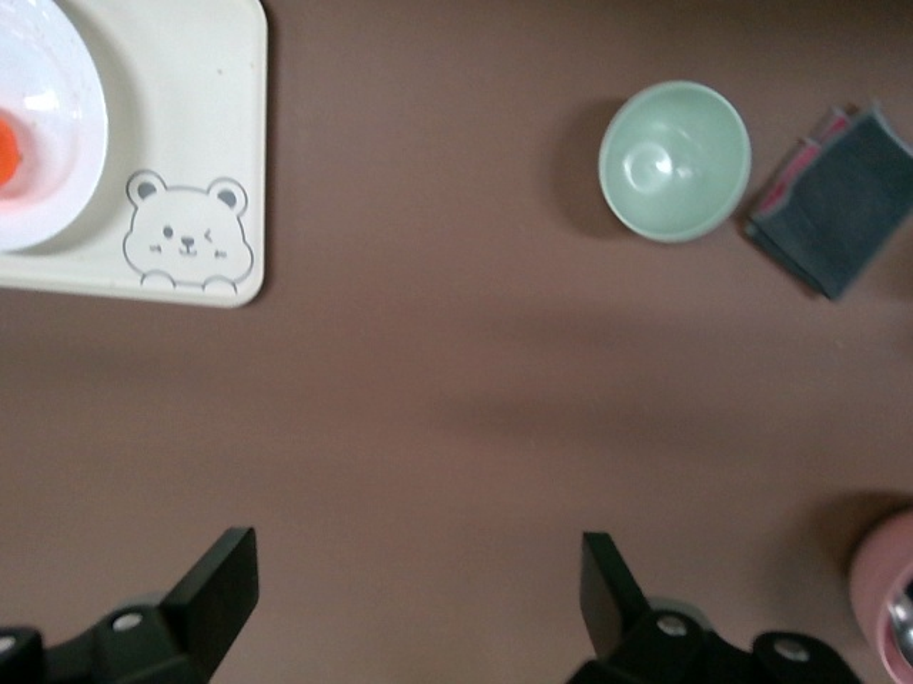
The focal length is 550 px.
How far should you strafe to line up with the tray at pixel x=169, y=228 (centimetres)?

left by 24.4

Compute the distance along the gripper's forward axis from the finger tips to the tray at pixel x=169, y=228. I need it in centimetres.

34.2

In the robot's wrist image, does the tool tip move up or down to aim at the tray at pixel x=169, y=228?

up

